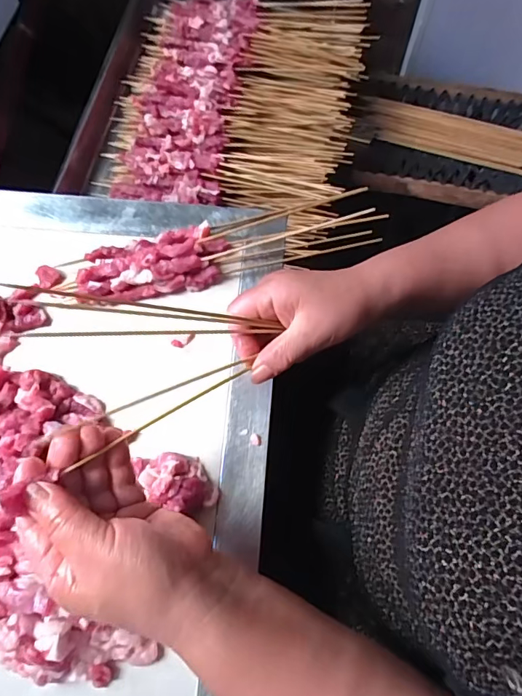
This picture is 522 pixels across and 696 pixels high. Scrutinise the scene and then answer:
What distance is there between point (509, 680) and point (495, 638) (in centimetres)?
1.7

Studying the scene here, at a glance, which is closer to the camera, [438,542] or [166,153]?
[438,542]

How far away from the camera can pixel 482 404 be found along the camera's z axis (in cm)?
26.7

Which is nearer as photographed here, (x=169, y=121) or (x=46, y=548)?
(x=46, y=548)

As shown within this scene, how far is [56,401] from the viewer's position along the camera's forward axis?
39.7cm

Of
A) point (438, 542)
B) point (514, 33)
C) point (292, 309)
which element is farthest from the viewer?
point (514, 33)

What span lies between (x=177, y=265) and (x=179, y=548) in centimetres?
23.7

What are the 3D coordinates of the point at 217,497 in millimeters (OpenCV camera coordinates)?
(-34, 121, 381)

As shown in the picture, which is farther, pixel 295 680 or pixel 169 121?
pixel 169 121

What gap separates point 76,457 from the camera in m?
0.295

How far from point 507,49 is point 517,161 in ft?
0.818

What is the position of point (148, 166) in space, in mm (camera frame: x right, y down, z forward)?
(-140, -230, 611)

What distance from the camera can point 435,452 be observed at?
0.277 metres

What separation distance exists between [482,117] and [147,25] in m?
0.543

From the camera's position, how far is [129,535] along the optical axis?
26.7cm

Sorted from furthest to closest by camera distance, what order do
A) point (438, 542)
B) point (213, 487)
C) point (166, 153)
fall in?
point (166, 153), point (213, 487), point (438, 542)

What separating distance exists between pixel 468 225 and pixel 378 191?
383 mm

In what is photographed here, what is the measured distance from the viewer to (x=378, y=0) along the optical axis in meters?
0.820

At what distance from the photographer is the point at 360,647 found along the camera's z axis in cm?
28.7

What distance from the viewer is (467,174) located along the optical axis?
0.749 metres

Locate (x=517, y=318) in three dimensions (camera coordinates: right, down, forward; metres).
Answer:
(0.154, -0.017, 0.272)

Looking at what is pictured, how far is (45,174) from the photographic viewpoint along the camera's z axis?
1055 mm

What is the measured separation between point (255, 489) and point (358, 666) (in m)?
0.148
